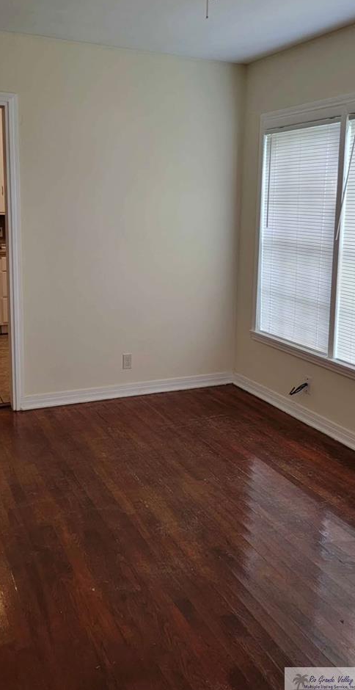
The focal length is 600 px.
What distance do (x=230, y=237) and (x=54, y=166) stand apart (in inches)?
62.1

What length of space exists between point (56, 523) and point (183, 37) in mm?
3163

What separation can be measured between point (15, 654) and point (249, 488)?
1592 mm

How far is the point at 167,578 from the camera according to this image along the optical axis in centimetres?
250

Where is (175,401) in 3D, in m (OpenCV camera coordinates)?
(-0.01, 0.45, 4.74)

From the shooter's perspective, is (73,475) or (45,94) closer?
(73,475)

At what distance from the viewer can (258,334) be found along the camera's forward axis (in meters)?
4.83

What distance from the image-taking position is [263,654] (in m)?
2.09

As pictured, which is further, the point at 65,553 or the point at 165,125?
the point at 165,125

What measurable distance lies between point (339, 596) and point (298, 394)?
6.85 feet

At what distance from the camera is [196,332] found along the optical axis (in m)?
5.04

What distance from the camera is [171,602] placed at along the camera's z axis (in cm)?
235

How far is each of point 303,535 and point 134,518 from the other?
817 mm

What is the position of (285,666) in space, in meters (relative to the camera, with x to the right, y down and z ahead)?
(0.37, 1.08, 2.04)

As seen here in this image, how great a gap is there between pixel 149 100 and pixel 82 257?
1278 millimetres

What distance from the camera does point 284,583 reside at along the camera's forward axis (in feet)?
8.17

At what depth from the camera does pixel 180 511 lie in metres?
3.03

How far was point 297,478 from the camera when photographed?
11.3ft

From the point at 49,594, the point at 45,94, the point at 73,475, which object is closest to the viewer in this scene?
the point at 49,594

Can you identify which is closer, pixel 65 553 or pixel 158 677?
pixel 158 677

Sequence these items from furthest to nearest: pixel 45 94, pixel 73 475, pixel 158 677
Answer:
pixel 45 94, pixel 73 475, pixel 158 677

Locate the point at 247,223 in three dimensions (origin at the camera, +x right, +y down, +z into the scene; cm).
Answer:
(58, -101, 492)

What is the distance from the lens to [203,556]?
2655mm
